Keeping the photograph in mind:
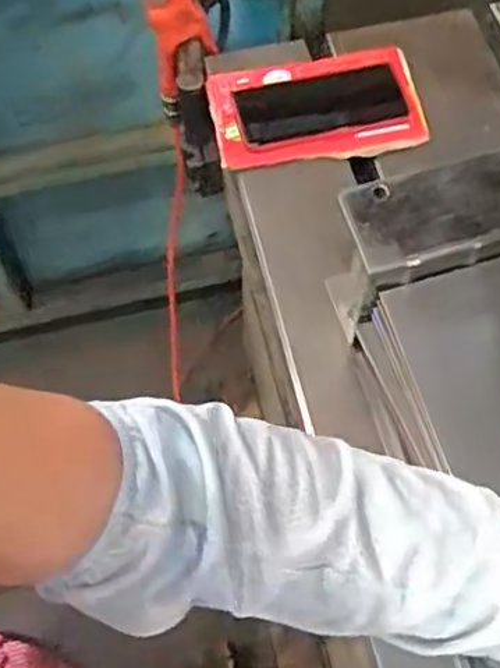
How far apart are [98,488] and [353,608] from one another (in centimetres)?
12.8

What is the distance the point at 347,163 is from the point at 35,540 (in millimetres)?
558

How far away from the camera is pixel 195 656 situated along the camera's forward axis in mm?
1393

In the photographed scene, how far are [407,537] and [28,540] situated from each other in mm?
153

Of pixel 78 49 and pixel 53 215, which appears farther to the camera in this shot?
pixel 53 215

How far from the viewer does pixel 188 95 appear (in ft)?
2.680

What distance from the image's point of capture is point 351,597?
342mm

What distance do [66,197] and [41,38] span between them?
0.453 meters

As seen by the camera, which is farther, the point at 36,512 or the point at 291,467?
the point at 291,467

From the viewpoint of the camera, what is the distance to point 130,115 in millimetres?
1304

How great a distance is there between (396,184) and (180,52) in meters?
0.364

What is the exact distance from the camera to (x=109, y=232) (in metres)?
1.604

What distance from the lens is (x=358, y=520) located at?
0.336m

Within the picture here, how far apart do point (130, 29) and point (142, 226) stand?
498 mm

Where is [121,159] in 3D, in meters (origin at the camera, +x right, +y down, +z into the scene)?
(-0.211, -0.286, 1.315)

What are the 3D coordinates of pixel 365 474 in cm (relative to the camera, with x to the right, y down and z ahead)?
(5.0, 6.1, 34.9)

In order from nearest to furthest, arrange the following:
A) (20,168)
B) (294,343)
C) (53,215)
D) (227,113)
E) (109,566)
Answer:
(109,566)
(294,343)
(227,113)
(20,168)
(53,215)

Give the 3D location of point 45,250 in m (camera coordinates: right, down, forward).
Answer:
(-0.417, -0.170, 1.634)

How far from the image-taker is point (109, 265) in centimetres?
167.5

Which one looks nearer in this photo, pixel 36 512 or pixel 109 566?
pixel 36 512

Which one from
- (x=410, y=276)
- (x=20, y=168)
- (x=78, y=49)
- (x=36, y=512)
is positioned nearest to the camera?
(x=36, y=512)

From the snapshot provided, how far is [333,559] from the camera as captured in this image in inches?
13.19

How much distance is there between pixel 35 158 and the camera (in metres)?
1.283
